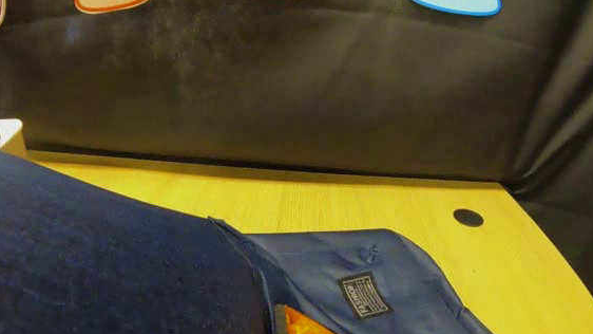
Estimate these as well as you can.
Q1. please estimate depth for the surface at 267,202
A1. 20 inches

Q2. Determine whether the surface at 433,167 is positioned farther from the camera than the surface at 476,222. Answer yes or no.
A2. Yes

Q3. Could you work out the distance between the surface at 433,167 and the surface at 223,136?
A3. 15 inches

